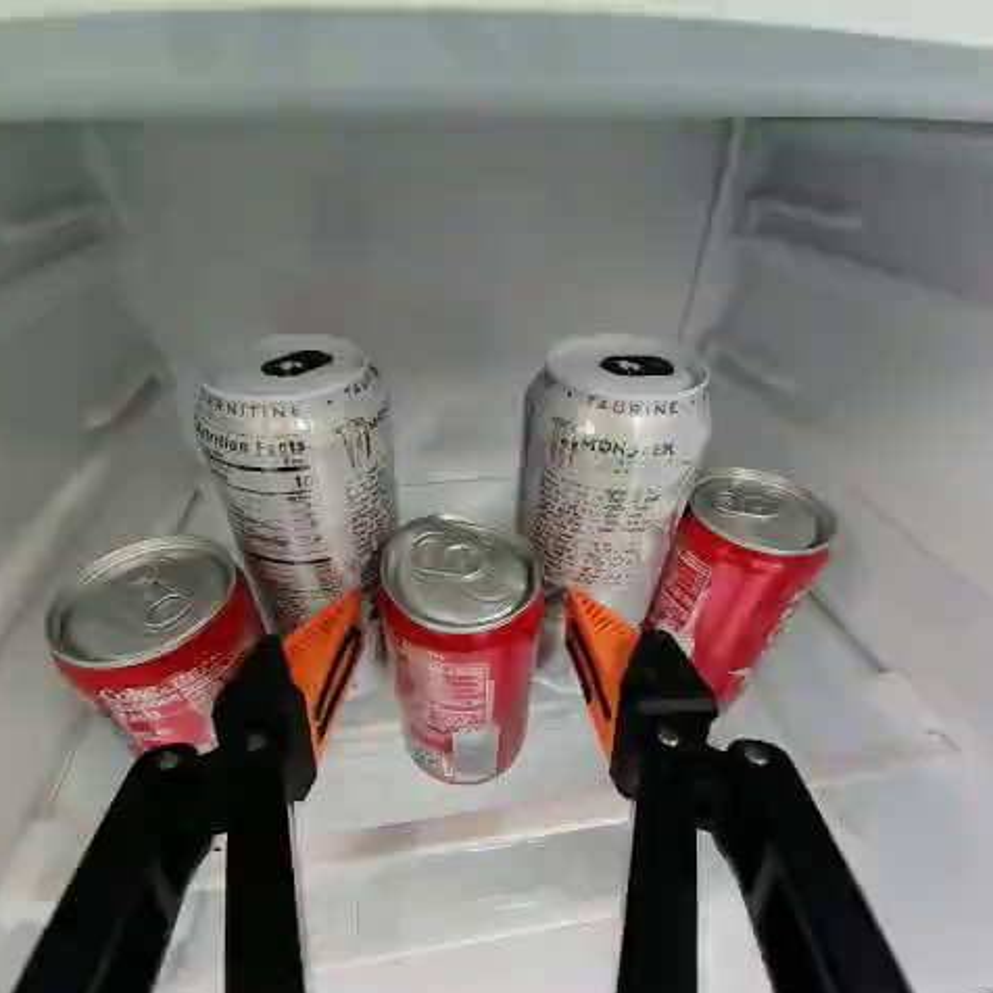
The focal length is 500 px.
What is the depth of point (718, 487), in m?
0.20
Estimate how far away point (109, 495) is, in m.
0.26
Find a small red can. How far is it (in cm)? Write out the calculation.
Position in the image: (464, 676)
Endpoints: (387, 645), (535, 655)
Apparent span = sqrt((535 - 387)^2 + (655 - 645)^2) = 148 px
True span ≈ 5.0 cm
Distance from the camera = focal length * true span / apparent span = 500 * 5.0 / 148 = 16.9 cm
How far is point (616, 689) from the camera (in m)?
0.14
